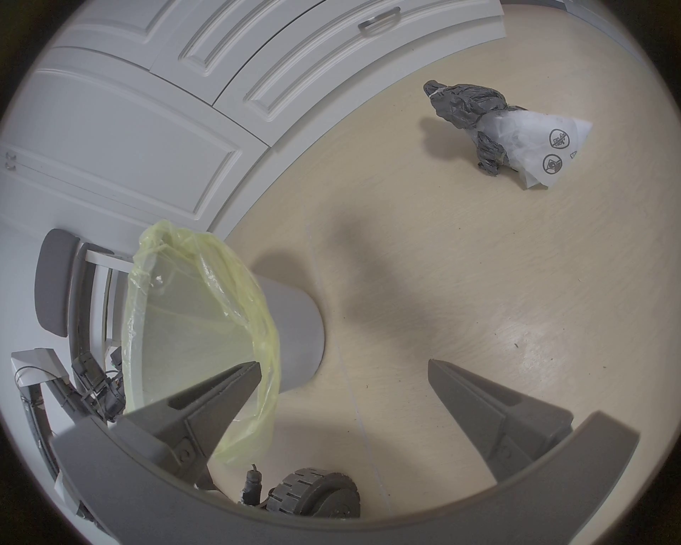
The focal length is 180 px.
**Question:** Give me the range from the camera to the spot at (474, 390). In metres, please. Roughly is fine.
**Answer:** 0.05 m

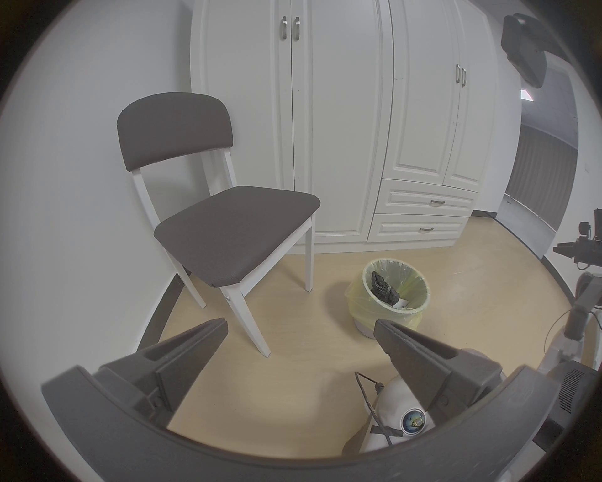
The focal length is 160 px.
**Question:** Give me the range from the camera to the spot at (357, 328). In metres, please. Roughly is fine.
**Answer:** 0.57 m

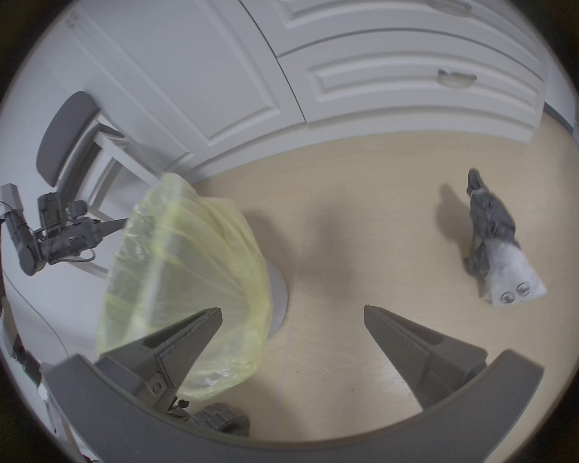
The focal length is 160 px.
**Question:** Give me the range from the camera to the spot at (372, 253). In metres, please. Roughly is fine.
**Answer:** 0.25 m

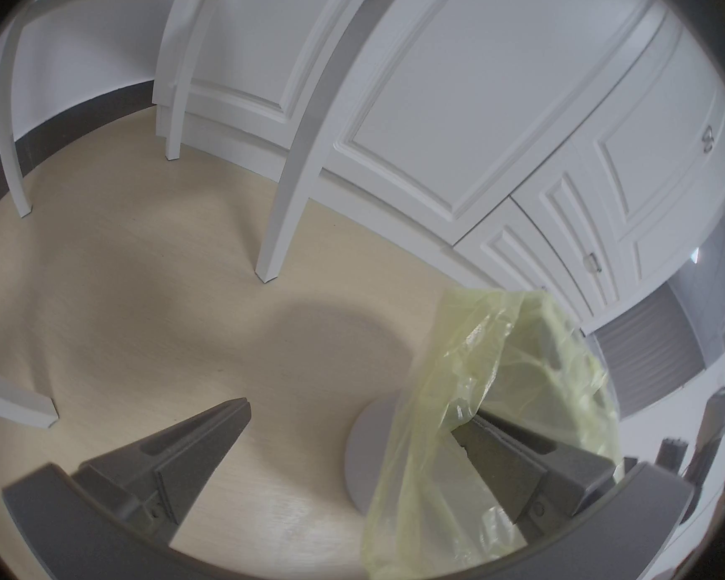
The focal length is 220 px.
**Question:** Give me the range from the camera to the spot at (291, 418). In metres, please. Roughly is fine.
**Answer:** 0.21 m

